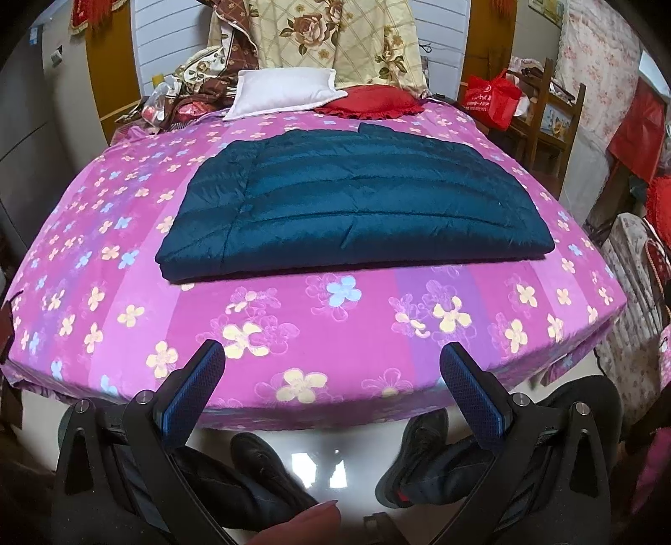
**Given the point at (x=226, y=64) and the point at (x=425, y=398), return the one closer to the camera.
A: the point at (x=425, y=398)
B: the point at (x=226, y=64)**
A

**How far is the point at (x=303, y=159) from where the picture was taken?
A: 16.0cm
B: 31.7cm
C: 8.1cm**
B

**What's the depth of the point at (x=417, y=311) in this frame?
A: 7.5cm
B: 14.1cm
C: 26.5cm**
C

